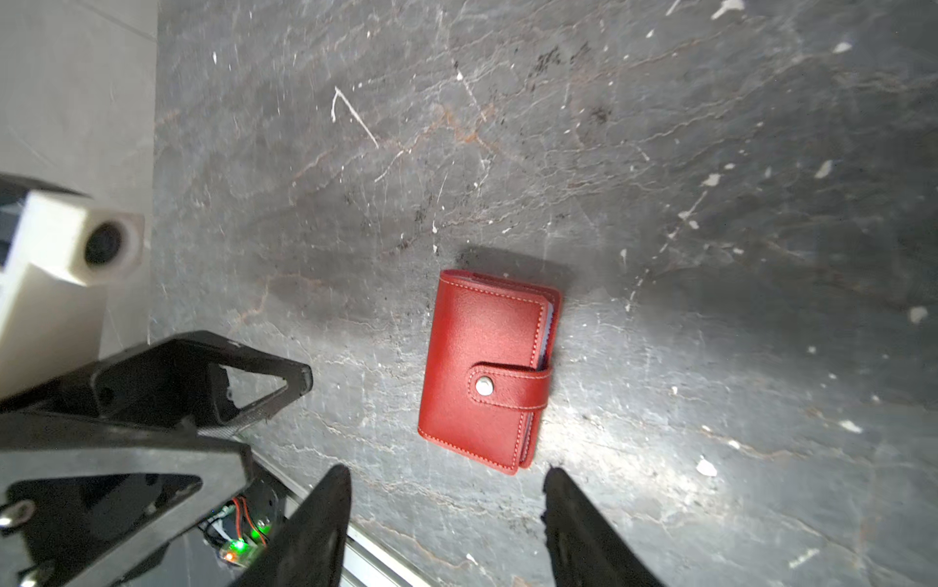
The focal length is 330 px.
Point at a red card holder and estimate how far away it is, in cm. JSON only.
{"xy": [486, 380], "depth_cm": 18.5}
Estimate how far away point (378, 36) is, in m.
0.247
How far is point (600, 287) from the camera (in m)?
0.181
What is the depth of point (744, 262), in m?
0.151
